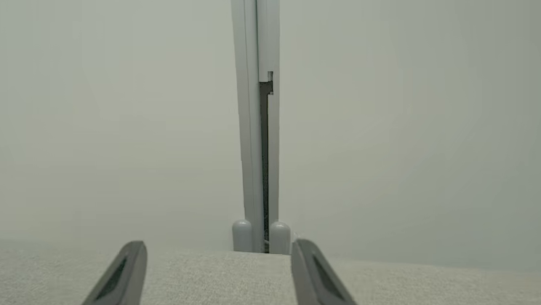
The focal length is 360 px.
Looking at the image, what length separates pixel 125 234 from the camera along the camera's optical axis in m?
0.699

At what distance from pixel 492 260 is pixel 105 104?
0.708 metres

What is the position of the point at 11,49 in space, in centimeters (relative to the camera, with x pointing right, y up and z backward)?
(-46.8, 19.1, -62.1)

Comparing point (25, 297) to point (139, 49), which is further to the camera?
point (139, 49)

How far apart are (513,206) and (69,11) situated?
2.517ft

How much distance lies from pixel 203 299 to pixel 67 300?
0.111 meters

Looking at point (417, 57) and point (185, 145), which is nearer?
point (417, 57)

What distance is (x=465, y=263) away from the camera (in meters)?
0.624

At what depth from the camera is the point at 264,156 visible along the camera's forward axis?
2.090ft

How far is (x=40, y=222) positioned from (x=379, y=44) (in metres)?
0.744

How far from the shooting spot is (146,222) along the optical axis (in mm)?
689

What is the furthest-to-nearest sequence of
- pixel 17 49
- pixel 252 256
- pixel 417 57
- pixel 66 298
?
pixel 17 49
pixel 417 57
pixel 252 256
pixel 66 298

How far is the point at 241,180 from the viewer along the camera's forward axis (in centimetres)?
64.1

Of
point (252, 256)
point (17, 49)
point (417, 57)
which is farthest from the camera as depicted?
point (17, 49)

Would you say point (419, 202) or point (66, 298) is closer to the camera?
point (66, 298)

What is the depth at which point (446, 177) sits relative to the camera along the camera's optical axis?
1.946 ft

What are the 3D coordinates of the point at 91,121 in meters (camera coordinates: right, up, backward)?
(-0.329, 0.061, -0.641)

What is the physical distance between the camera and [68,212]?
707 millimetres

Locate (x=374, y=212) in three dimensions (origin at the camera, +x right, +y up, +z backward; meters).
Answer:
(0.172, -0.101, -0.624)

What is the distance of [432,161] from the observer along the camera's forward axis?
1.936ft

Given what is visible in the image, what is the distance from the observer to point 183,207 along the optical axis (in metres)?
0.668

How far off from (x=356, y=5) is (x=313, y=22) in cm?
5.8

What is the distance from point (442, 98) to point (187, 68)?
0.380 m
